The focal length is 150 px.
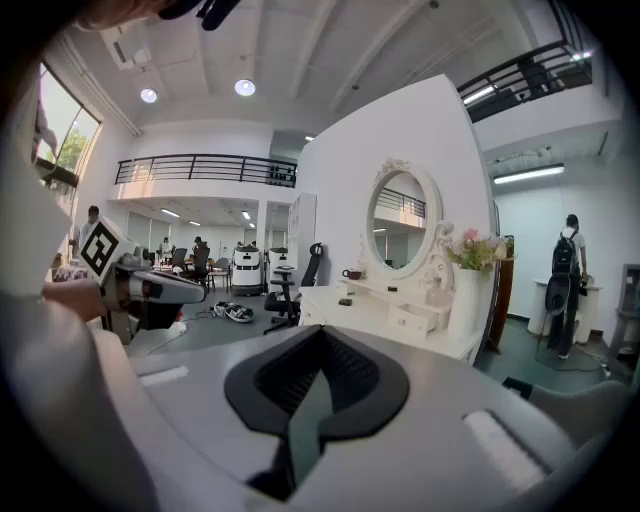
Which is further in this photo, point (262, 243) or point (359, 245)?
point (262, 243)

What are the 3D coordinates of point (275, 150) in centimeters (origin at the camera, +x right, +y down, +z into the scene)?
(-145.0, -308.1, 398.5)

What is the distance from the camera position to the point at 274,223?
460.5cm

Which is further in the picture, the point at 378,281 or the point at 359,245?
the point at 359,245

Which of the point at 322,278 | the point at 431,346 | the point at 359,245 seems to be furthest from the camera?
the point at 322,278

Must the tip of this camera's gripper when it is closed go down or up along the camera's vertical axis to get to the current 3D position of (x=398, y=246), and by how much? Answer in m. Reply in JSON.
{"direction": "up", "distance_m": 0.083}

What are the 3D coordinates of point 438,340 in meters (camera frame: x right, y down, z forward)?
(0.373, 0.288, 0.376)

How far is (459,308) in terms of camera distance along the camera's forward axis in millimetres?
389

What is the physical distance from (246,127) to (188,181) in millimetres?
2363

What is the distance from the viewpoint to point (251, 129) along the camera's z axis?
361.9cm

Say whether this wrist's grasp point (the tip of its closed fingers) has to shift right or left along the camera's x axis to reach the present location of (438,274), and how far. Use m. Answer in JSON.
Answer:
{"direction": "right", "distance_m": 0.495}

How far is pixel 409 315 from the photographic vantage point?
0.452m

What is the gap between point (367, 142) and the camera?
3.401ft

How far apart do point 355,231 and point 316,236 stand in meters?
1.005

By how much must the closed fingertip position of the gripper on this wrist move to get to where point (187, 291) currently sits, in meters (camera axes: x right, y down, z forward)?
(-0.179, 0.002, 0.056)

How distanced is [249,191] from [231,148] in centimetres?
161.0

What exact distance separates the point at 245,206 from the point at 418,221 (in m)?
4.580

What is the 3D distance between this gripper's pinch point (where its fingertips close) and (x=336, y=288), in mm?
934

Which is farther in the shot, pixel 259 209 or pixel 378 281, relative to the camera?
pixel 259 209

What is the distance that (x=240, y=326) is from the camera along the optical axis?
1.771 metres

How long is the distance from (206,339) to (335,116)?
238.45 inches

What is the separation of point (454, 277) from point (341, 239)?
102.9 cm

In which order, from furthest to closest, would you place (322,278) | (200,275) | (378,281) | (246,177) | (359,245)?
(246,177) > (200,275) > (322,278) > (359,245) > (378,281)

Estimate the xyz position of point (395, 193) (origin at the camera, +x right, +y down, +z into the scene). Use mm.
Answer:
(440, -354, 835)

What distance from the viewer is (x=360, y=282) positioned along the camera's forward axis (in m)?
0.936

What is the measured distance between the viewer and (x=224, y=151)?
3.426 m

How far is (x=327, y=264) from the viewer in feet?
5.697
